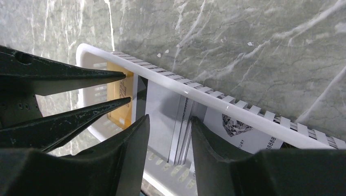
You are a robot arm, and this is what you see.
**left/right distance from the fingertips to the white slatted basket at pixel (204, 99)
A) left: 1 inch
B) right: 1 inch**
B

